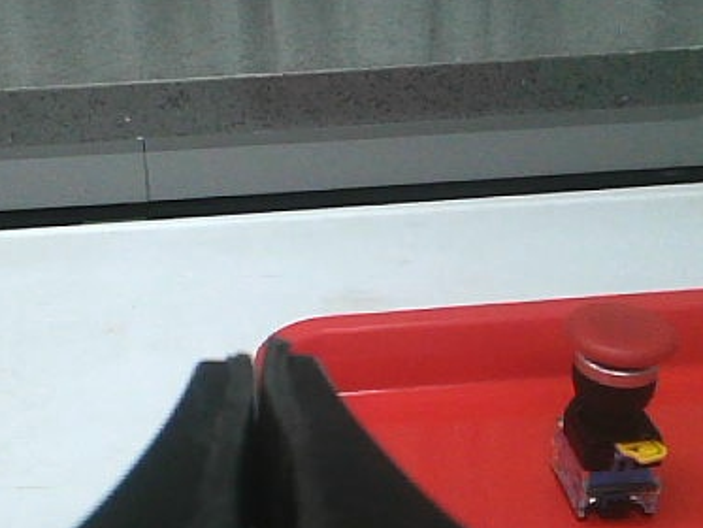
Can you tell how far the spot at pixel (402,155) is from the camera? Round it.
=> That's 63 cm.
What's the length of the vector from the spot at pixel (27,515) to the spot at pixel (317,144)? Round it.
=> About 33 cm, straight-line.
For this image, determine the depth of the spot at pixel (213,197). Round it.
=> Close to 63 cm.
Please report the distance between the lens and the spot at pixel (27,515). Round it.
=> It's about 37 cm away.
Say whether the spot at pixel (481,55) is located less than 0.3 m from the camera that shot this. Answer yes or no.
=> no
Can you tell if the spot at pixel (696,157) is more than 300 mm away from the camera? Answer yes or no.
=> yes
